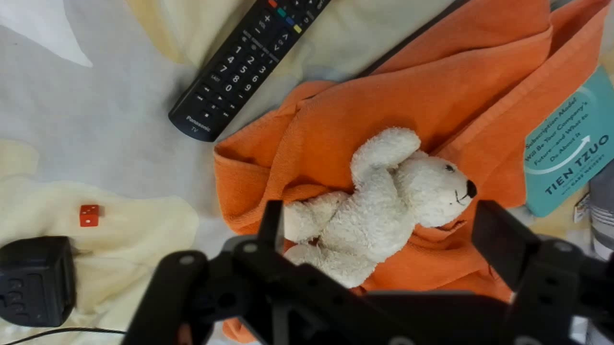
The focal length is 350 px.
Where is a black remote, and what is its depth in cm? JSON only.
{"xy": [278, 19], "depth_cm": 31.0}
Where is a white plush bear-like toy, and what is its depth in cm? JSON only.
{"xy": [414, 190], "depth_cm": 31.7}
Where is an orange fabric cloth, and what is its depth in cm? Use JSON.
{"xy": [476, 82], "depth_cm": 34.7}
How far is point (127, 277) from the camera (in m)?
0.389
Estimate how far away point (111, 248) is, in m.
0.368
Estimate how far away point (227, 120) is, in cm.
33.7
